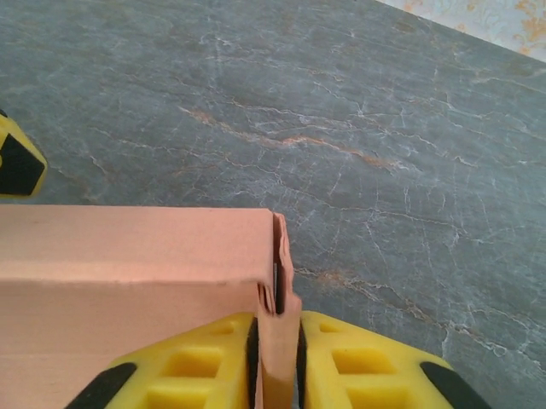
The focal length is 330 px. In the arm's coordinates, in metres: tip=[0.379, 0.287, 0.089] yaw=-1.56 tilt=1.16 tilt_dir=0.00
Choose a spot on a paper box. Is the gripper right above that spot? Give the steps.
Paper box: at (131, 272)
Spot straight below the gripper: (274, 384)
Offset right in the picture: about -0.036 m
Offset up in the picture: about 0.005 m
Picture right, in the arm's axes = (cos(yaw), sin(yaw)) = (cos(-1.56), sin(-1.56)) = (0.011, -1.000)
Picture up, in the arm's axes = (-sin(yaw), cos(yaw)) = (1.000, 0.011)
Move = offset right * picture right + offset up * picture up = -0.036 * (0.011, -1.000) + 0.005 * (1.000, 0.011) = (0.005, 0.036) m
Goal = tip + move = (0.379, 0.287) + (0.005, 0.036) = (0.384, 0.323) m
Distance to move = sqrt(0.005^2 + 0.036^2) = 0.036 m
Lined up (within 0.02 m)? 0.036 >= 0.02, so no
